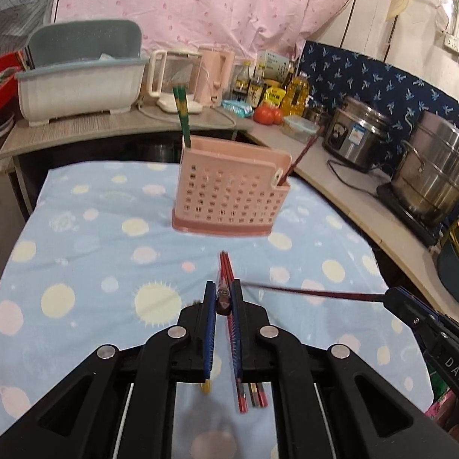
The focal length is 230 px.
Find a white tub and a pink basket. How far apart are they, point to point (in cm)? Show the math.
White tub: at (85, 87), depth ≈ 46.6 cm
Pink basket: at (227, 190), depth ≈ 35.3 cm
Gap across the image ≈ 50.4 cm
Depth gap = 46.6 - 35.3 = 11.3 cm
Straight-line distance = sqrt(gap across the image^2 + depth gap^2) = sqrt(50.4^2 + 11.3^2) = 51.7 cm
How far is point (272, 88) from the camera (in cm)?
97.2
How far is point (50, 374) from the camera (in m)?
0.166
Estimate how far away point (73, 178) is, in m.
0.426
